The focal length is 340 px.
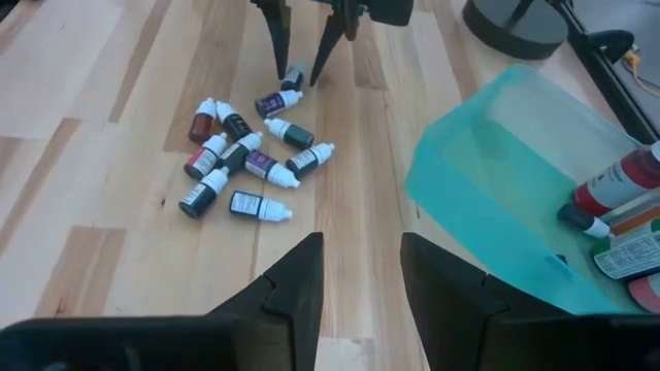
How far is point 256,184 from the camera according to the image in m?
0.287

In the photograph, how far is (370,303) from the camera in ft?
0.825

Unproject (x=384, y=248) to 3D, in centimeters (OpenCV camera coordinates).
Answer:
(4.4, 5.1, 27.7)

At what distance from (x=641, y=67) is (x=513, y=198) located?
2.695 meters

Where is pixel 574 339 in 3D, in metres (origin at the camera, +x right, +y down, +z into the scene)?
(0.029, 0.018, 0.040)

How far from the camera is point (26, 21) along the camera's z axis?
0.339 m

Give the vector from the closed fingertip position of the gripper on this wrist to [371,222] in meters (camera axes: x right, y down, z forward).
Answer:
(0.025, 0.011, 0.180)

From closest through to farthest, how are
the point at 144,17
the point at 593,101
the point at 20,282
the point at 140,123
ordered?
the point at 20,282, the point at 140,123, the point at 144,17, the point at 593,101

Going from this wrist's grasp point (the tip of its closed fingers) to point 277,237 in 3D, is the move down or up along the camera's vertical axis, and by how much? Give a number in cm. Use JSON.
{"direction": "down", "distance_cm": 2.1}

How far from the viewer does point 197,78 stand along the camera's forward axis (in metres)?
0.340

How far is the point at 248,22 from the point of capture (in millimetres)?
405

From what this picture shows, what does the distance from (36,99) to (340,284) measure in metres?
0.309

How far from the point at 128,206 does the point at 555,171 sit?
41.6cm

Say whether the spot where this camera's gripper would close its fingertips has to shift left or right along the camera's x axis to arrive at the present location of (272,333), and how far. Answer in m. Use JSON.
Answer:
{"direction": "left", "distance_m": 0.019}

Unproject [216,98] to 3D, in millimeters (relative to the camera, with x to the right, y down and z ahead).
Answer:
(-113, -88, 330)

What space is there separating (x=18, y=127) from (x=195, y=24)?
205mm

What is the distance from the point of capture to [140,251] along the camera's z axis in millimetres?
241

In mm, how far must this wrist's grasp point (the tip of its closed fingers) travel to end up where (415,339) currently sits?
170

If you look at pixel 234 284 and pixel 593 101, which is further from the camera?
pixel 593 101

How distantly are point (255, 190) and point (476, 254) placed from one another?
0.196 metres

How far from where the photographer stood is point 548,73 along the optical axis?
46.6 cm

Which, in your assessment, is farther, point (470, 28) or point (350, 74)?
point (470, 28)

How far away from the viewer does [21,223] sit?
236 millimetres

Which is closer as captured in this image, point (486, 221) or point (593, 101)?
point (486, 221)

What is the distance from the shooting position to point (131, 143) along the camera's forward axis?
0.286 m

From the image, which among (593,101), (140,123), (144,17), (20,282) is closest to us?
(20,282)

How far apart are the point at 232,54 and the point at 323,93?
0.364 feet
